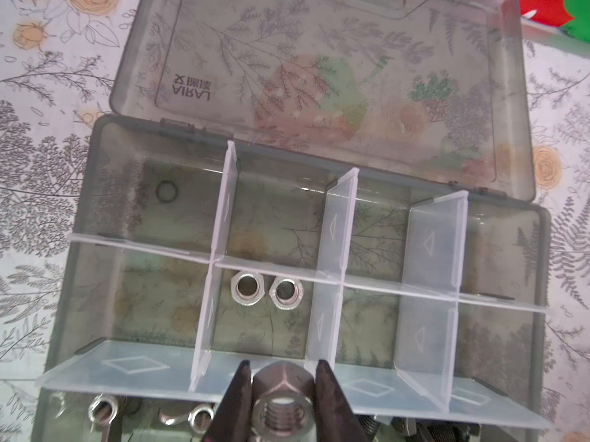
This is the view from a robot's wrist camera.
**Question:** Compute the depth of the divider at <362, 386> in camera coordinates. No need to be exact.
**Answer:** Somewhere near 159 millimeters.

**Question:** Is the organizer box at <71, 306> nearer the camera than the spot at pixel <7, 285> is? Write 1 for yes and 0 for no.
**Answer:** 1

**Question:** Find the real distance, not the image one, between the organizer box at <71, 306> and the spot at pixel <523, 269>. No need to be exact.
**Answer:** Straight line: 292 millimeters.

**Question:** Find the depth of the spot at pixel <527, 259>. No need to be exact.
**Answer:** Depth: 184 millimeters.

**Question:** camera to the spot at pixel <437, 303> distance pls
No need to be exact.
**Answer:** Approximately 162 millimeters.

**Question:** Which is at a greater distance from the camera, the spot at pixel <205, 374> or the spot at pixel <53, 220>?
**Answer:** The spot at pixel <53, 220>, I'd say.

**Question:** How far does the spot at pixel <523, 269> lie from the point of view of this shot? No need to be exact.
**Answer:** That's 185 millimeters.

